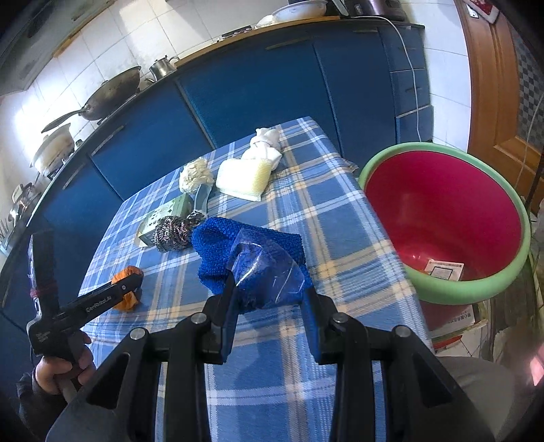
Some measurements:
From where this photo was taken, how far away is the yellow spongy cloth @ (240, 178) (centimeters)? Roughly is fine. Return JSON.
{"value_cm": 26}
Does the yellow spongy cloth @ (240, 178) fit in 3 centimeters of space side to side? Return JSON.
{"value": false}
